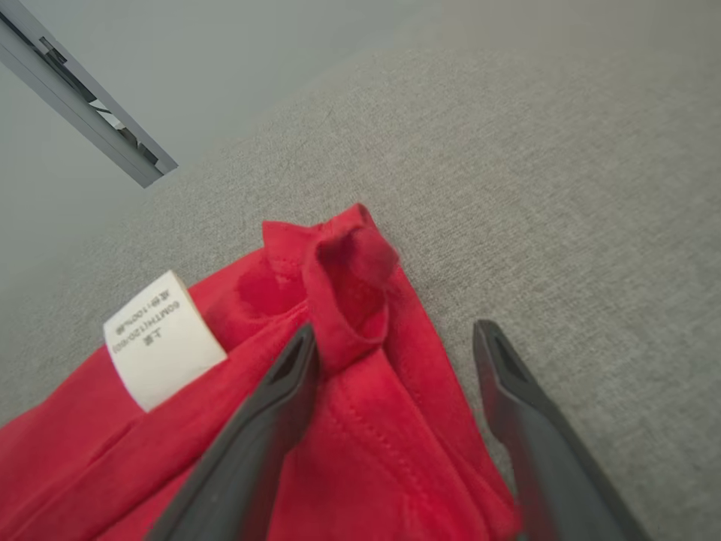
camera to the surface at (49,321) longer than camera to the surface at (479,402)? yep
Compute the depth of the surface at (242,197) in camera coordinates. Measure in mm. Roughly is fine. 208mm
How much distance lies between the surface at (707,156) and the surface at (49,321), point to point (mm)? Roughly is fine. 322mm
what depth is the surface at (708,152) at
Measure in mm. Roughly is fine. 107mm
